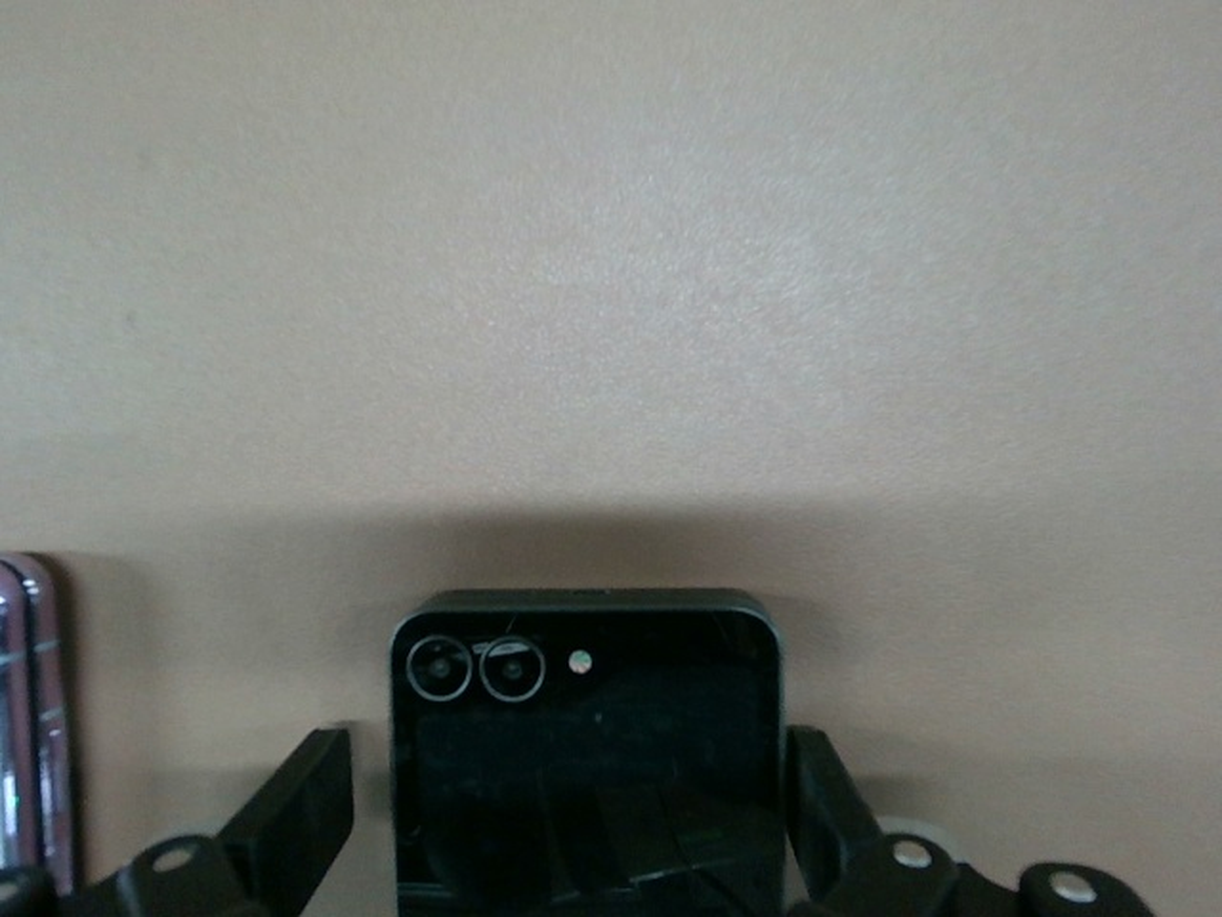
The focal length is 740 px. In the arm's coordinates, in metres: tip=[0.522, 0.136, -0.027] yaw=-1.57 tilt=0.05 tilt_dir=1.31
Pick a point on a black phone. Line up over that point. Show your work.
Black phone: pixel (589, 755)
Going straight down, the gripper lands at: (570, 746)
Error right in the image: about 0.007 m
Error up in the image: about 0.012 m
Image right, in the arm's axes = (cos(yaw), sin(yaw)) = (cos(-1.57), sin(-1.57)) = (0.001, -1.000)
Image up, in the arm's axes = (-sin(yaw), cos(yaw)) = (1.000, 0.001)
Move = error right * image right + error up * image up = 0.007 * (0.001, -1.000) + 0.012 * (1.000, 0.001) = (0.012, -0.007) m
Target = tip + move = (0.522, 0.136) + (0.012, -0.007) = (0.534, 0.129) m
Distance to move = sqrt(0.012^2 + (-0.007)^2) = 0.014 m
Lined up before the move (within 0.02 m)? 0.014 < 0.02, so yes
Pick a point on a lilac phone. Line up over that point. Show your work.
Lilac phone: pixel (29, 717)
Going straight down, the gripper lands at: (570, 746)
Error right in the image: about -0.100 m
Error up in the image: about 0.018 m
Image right, in the arm's axes = (cos(yaw), sin(yaw)) = (cos(-1.57), sin(-1.57)) = (0.001, -1.000)
Image up, in the arm's axes = (-sin(yaw), cos(yaw)) = (1.000, 0.001)
Move = error right * image right + error up * image up = -0.100 * (0.001, -1.000) + 0.018 * (1.000, 0.001) = (0.018, 0.100) m
Target = tip + move = (0.522, 0.136) + (0.018, 0.100) = (0.540, 0.236) m
Distance to move = sqrt(0.018^2 + 0.100^2) = 0.102 m
Lined up before the move (within 0.02 m)? 0.102 >= 0.02, so no
